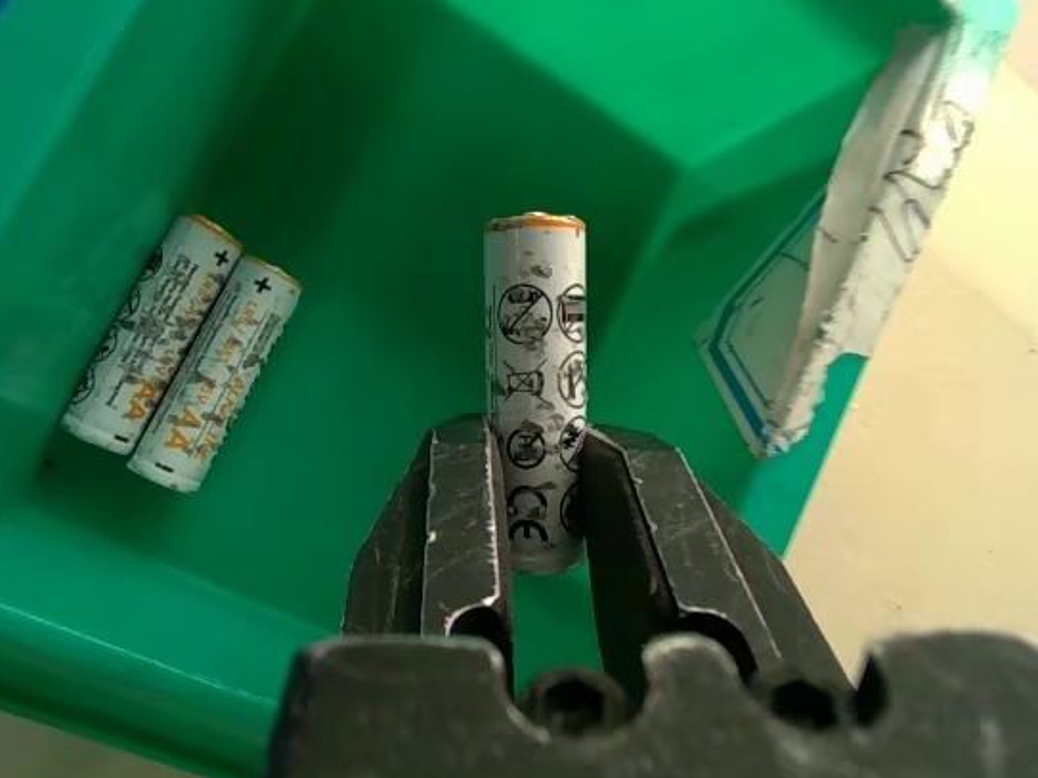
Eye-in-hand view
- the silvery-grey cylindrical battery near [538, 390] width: 1.3 cm.
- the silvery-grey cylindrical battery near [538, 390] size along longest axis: 4.6 cm.
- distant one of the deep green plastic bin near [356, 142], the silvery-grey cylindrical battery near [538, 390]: The deep green plastic bin.
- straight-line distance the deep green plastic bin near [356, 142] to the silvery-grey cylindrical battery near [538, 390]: 10.9 cm.
